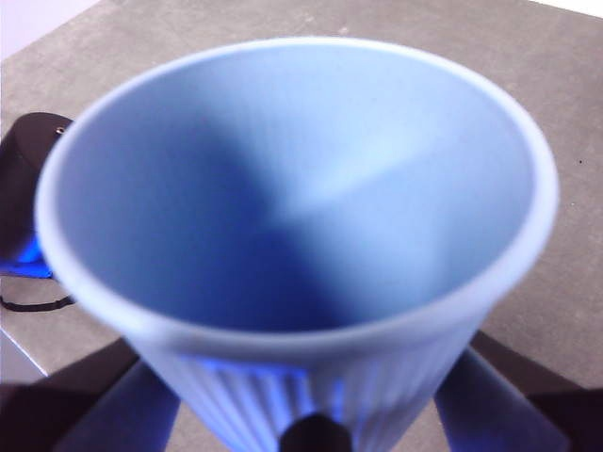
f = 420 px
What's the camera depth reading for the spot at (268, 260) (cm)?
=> 13.3cm
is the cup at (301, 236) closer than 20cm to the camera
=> yes
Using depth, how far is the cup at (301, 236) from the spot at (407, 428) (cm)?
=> 8.2cm
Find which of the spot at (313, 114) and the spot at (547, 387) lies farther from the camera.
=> the spot at (313, 114)
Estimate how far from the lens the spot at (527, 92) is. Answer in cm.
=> 54.3cm
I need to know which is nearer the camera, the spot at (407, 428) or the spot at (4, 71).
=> the spot at (407, 428)
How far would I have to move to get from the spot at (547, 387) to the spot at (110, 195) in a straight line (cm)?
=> 8.7cm
